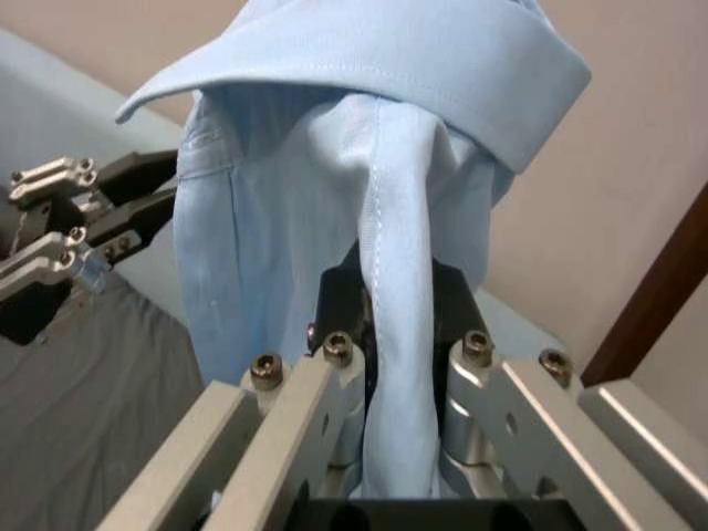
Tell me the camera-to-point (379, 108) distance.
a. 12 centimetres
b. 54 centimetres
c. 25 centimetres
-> a
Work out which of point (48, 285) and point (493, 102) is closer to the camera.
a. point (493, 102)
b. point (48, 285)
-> a
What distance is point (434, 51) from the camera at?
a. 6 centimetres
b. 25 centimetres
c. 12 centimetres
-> c
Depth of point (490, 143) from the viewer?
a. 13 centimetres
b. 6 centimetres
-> a
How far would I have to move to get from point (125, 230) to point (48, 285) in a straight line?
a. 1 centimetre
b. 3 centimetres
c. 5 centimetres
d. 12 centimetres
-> c
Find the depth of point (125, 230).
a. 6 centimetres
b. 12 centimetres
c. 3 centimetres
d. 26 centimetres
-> d
